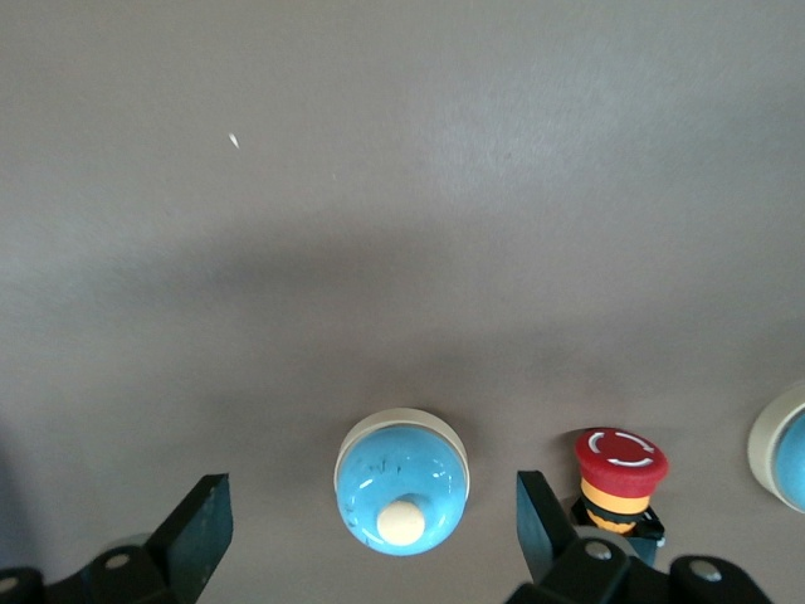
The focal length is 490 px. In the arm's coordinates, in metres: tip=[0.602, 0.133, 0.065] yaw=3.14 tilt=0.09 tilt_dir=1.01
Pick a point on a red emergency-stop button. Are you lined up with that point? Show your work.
Red emergency-stop button: pixel (619, 472)
Where the gripper would land: (387, 400)
Error right in the image ≈ 0.099 m
Error up in the image ≈ -0.019 m
Image right, in the arm's axes = (cos(yaw), sin(yaw)) = (cos(3.14), sin(3.14)) = (-1.000, 0.002)
Image up, in the arm's axes = (-sin(yaw), cos(yaw)) = (-0.002, -1.000)
Move = error right × image right + error up × image up = 0.099 × (-1.000, 0.002) + (-0.019) × (-0.002, -1.000) = (-0.099, 0.019) m
Target = tip + move = (0.602, 0.133) + (-0.099, 0.019) = (0.503, 0.152) m
Distance to move = √((-0.099)² + 0.019²) = 0.101 m
Lined up (within 0.02 m)? 0.101 ≥ 0.02, so no
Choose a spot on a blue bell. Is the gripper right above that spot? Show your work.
Blue bell: pixel (400, 481)
Where the gripper would land: (387, 400)
Error right in the image ≈ 0.007 m
Error up in the image ≈ -0.021 m
Image right, in the arm's axes = (cos(yaw), sin(yaw)) = (cos(3.14), sin(3.14)) = (-1.000, 0.002)
Image up, in the arm's axes = (-sin(yaw), cos(yaw)) = (-0.002, -1.000)
Move = error right × image right + error up × image up = 0.007 × (-1.000, 0.002) + (-0.021) × (-0.002, -1.000) = (-0.007, 0.021) m
Target = tip + move = (0.602, 0.133) + (-0.007, 0.021) = (0.595, 0.154) m
Distance to move = √((-0.007)² + 0.021²) = 0.022 m
Lined up (within 0.02 m)? 0.022 ≥ 0.02, so no
